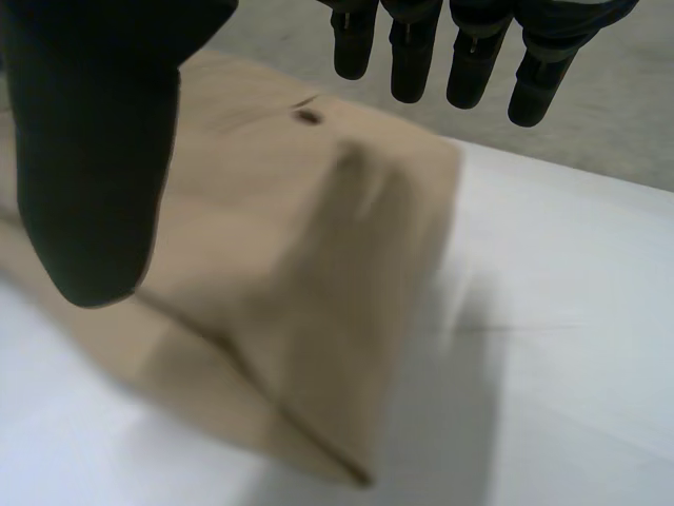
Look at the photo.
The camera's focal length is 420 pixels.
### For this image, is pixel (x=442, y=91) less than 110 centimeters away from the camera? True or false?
true

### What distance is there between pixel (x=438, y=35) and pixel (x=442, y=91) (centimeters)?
8.1 centimeters

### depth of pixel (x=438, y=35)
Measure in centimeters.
62.7 centimeters

